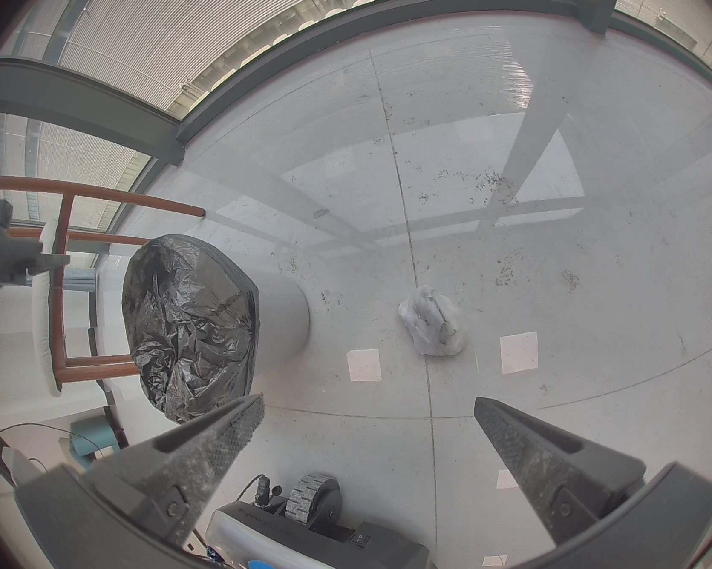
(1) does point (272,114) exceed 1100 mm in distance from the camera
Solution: no
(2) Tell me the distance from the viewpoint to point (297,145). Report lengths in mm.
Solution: 457 mm
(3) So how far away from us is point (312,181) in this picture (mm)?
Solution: 435 mm
